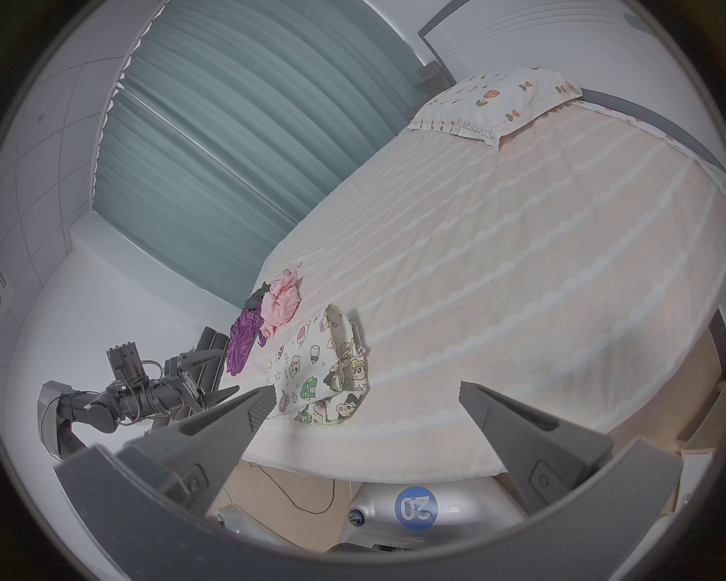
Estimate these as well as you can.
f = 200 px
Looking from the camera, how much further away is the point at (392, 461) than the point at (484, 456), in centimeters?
It's 6.0cm deeper.

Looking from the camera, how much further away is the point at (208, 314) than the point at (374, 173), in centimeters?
It's 127.3cm deeper.

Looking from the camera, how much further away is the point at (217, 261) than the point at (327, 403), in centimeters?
It's 166.7cm deeper.

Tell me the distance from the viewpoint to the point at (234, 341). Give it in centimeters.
Roughly 78.3cm from the viewpoint.

